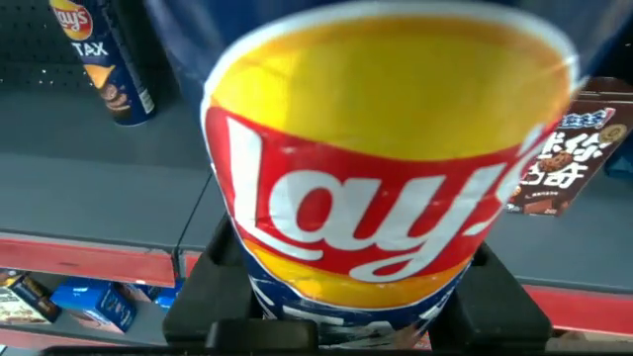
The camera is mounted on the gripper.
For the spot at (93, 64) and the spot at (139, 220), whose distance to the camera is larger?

That would be the spot at (93, 64).

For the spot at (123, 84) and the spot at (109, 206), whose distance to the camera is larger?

That would be the spot at (123, 84).

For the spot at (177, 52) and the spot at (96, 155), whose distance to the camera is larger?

That would be the spot at (96, 155).

